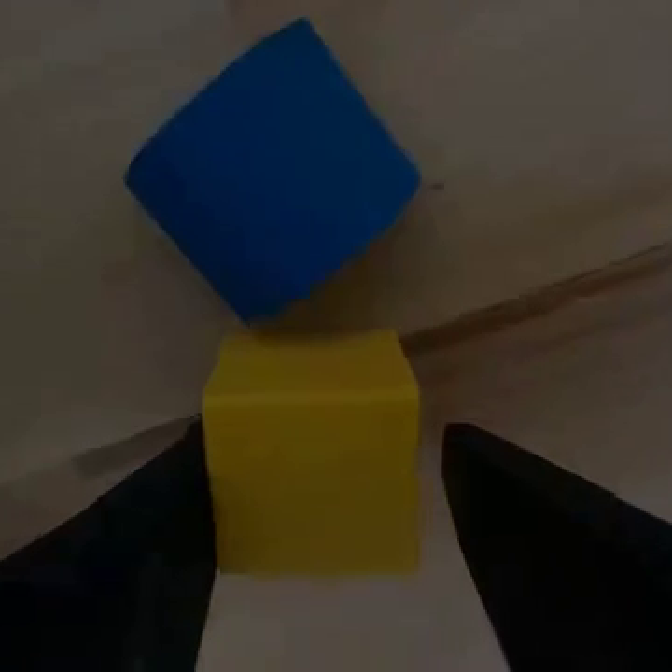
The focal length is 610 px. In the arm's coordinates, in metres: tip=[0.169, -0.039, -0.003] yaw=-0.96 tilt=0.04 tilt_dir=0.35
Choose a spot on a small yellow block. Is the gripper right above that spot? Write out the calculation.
Small yellow block: pixel (308, 448)
Where the gripper would land: (340, 447)
Error right in the image: about -0.007 m
Error up in the image: about 0.014 m
Image right, in the arm's axes = (cos(yaw), sin(yaw)) = (cos(-0.96), sin(-0.96)) = (0.574, -0.819)
Image up, in the arm's axes = (-sin(yaw), cos(yaw)) = (0.819, 0.574)
Move = error right * image right + error up * image up = -0.007 * (0.574, -0.819) + 0.014 * (0.819, 0.574) = (0.007, 0.014) m
Target = tip + move = (0.169, -0.039) + (0.007, 0.014) = (0.176, -0.025) m
Length of the move = sqrt(0.007^2 + 0.014^2) = 0.016 m
Lined up (within 0.02 m)? 0.016 < 0.02, so yes
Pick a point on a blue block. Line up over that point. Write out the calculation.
Blue block: pixel (271, 167)
Where the gripper would land: (340, 447)
Error right in the image: about -0.012 m
Error up in the image: about 0.049 m
Image right, in the arm's axes = (cos(yaw), sin(yaw)) = (cos(-0.96), sin(-0.96)) = (0.574, -0.819)
Image up, in the arm's axes = (-sin(yaw), cos(yaw)) = (0.819, 0.574)
Move = error right * image right + error up * image up = -0.012 * (0.574, -0.819) + 0.049 * (0.819, 0.574) = (0.033, 0.038) m
Target = tip + move = (0.169, -0.039) + (0.033, 0.038) = (0.202, -0.001) m
Length of the move = sqrt(0.033^2 + 0.038^2) = 0.050 m
Already lined up (within 0.02 m)? 0.050 >= 0.02, so no
